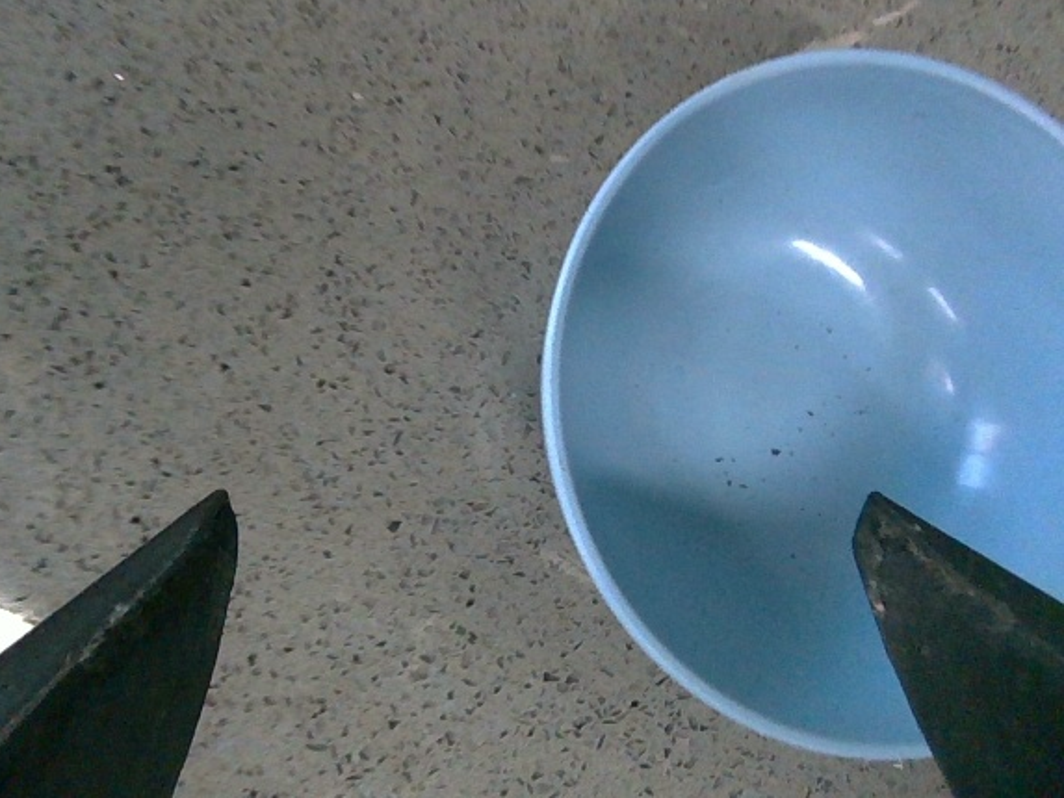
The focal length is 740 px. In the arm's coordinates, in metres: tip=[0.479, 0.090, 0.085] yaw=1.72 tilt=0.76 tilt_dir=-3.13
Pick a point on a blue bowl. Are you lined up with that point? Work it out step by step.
Blue bowl: pixel (810, 297)
Spot straight below the gripper: (455, 523)
Gap right in the image ~ 0.091 m
Gap up in the image ~ 0.059 m
Image right, in the arm's axes = (cos(yaw), sin(yaw)) = (cos(1.72), sin(1.72)) = (-0.149, 0.989)
Image up, in the arm's axes = (-sin(yaw), cos(yaw)) = (-0.989, -0.149)
Move = gap right * image right + gap up * image up = 0.091 * (-0.149, 0.989) + 0.059 * (-0.989, -0.149) = (-0.072, 0.081) m
New position = tip + move = (0.479, 0.090) + (-0.072, 0.081) = (0.407, 0.171) m
Distance to move = sqrt((-0.072)**2 + 0.081**2) = 0.108 m
Lined up (within 0.02 m)? 0.108 >= 0.02, so no
